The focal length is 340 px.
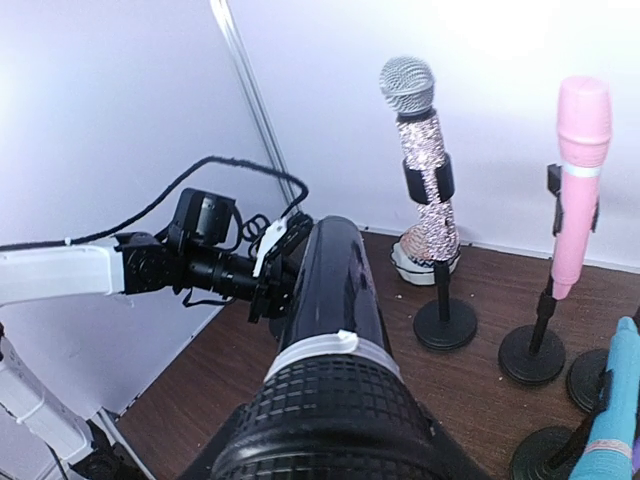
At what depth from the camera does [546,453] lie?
0.30 meters

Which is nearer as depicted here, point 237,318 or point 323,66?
point 323,66

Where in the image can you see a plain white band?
(335, 350)

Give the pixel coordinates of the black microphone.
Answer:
[335, 290]

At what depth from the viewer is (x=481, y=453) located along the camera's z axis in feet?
1.16

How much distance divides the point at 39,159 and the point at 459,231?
85.5 cm

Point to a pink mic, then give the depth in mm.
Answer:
(578, 180), 207 mm

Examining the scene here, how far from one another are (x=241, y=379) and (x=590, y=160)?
59.7cm

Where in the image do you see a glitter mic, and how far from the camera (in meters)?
[425,150], 0.305 meters

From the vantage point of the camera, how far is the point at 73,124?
0.47 m

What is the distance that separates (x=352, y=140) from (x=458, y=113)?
25.2 cm

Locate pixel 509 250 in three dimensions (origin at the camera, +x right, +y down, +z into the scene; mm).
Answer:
(385, 27, 638)

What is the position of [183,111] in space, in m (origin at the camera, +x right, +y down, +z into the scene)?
(-0.307, -0.273, 0.658)

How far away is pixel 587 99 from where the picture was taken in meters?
0.16

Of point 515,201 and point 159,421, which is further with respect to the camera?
point 515,201

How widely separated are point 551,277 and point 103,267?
494mm

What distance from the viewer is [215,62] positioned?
0.70 m

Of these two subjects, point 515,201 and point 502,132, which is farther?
point 515,201

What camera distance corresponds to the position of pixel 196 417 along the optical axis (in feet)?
1.69

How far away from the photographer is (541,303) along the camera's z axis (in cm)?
36.5

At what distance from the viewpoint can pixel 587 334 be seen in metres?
0.42

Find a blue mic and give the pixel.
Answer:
[618,400]
